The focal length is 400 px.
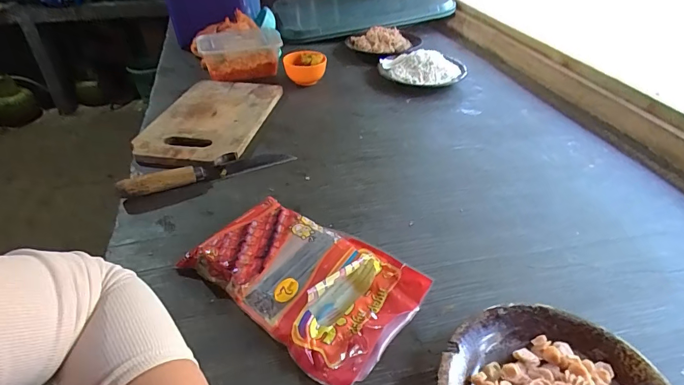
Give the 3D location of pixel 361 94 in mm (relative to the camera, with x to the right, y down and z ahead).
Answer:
(39, -196, 803)

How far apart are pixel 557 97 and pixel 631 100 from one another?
13.4 centimetres

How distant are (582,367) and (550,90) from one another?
0.628 m

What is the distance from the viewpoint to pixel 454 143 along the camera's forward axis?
0.658m

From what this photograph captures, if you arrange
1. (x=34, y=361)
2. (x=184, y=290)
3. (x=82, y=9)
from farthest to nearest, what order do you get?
(x=82, y=9) > (x=184, y=290) > (x=34, y=361)

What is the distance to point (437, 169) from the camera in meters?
0.593

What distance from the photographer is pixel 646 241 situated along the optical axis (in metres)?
0.489

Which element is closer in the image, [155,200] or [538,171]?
[155,200]

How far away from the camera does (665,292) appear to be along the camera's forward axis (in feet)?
1.398

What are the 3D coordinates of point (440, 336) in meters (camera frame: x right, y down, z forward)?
(0.096, 0.139, 0.385)

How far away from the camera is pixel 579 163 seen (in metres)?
0.624

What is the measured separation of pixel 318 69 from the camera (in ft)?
2.615

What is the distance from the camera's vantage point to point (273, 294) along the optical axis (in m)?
0.389

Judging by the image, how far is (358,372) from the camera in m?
0.338

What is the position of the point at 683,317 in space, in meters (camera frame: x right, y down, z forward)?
(0.344, 0.126, 0.403)

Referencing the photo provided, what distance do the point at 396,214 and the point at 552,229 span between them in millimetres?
195

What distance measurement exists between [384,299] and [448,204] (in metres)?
0.184

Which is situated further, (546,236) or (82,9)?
(82,9)

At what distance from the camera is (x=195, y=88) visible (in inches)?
31.45

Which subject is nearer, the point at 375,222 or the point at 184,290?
the point at 184,290

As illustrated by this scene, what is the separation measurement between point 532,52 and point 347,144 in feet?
1.683

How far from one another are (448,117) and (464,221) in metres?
0.291

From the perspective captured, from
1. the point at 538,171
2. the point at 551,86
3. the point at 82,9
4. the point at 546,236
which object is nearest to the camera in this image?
the point at 546,236
